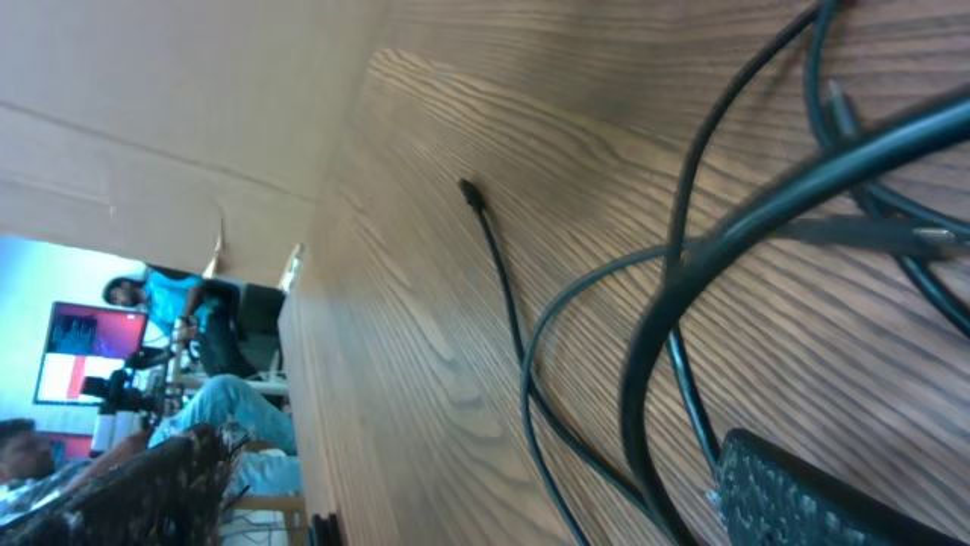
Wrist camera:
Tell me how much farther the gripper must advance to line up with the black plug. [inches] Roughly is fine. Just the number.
10
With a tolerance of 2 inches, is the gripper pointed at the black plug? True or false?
True
